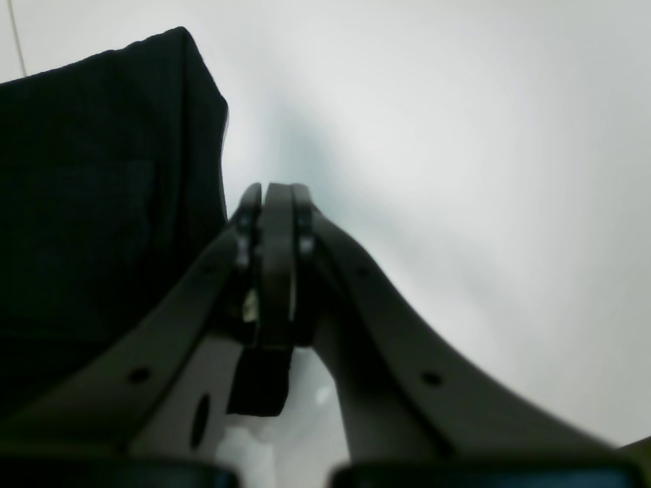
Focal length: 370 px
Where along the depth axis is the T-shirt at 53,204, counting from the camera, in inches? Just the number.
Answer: 7.5
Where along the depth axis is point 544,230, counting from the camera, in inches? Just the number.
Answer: 9.4
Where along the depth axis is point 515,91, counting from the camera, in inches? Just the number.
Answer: 9.1
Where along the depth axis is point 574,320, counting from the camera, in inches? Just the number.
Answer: 9.6
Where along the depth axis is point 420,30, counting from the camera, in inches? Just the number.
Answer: 8.8
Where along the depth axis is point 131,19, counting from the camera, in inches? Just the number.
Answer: 7.8
